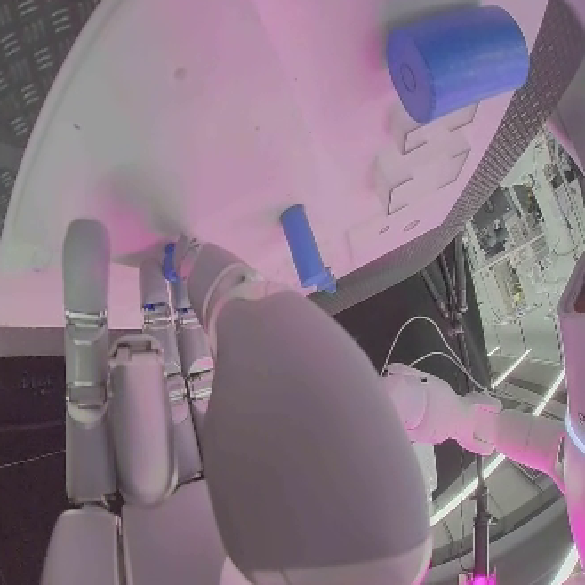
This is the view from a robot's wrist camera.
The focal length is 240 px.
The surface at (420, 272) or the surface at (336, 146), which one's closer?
the surface at (336, 146)

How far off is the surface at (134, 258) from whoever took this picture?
around 5.0 inches

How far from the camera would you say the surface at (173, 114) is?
around 2.9 inches

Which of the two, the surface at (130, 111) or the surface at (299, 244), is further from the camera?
the surface at (299, 244)

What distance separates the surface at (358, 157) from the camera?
around 5.7 inches

